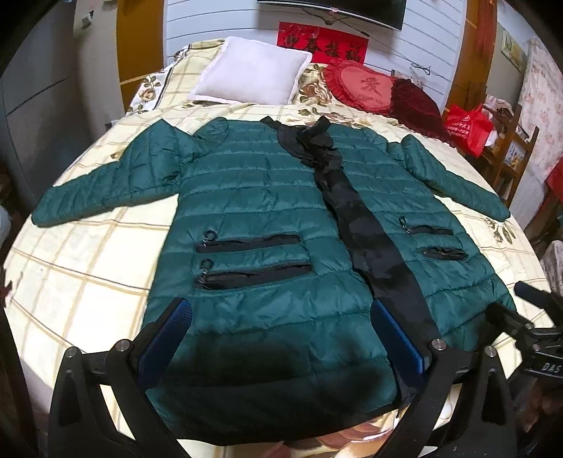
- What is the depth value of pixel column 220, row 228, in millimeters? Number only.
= 236
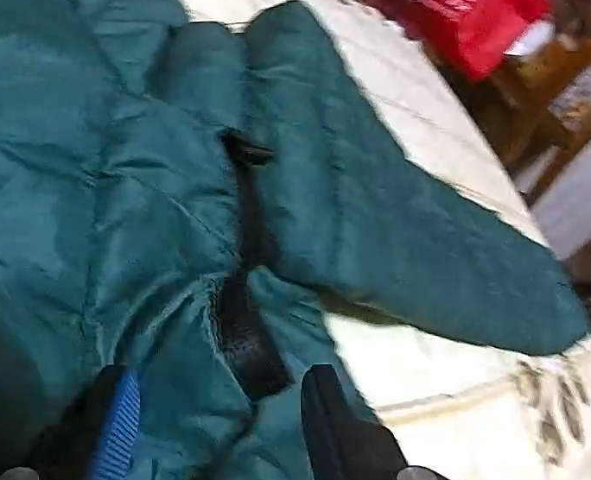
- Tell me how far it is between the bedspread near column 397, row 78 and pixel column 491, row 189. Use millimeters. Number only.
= 167
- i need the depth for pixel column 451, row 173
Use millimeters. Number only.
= 514
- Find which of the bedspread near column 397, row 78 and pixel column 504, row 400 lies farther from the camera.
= bedspread near column 397, row 78
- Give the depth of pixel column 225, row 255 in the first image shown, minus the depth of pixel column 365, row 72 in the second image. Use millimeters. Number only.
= -309
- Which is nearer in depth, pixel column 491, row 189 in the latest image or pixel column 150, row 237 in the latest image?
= pixel column 150, row 237 in the latest image
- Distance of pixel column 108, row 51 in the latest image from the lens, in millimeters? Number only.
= 207
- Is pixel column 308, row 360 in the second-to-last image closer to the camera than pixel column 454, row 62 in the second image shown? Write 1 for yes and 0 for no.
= 1
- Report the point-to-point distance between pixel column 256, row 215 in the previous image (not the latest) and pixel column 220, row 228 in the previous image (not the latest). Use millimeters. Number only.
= 44
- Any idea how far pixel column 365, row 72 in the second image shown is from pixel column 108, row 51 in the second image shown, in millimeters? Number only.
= 361
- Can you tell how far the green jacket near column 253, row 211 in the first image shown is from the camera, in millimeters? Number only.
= 255
